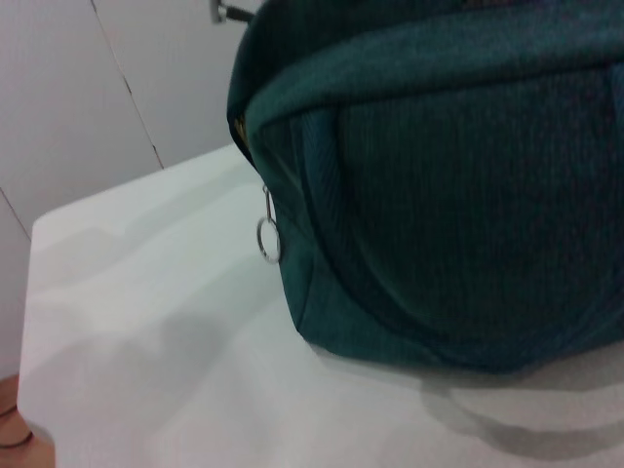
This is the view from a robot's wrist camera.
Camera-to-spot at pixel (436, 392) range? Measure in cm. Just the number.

32.1

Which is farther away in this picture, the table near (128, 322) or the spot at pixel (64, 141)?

spot at pixel (64, 141)

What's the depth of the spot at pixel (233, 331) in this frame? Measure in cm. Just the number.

40.9

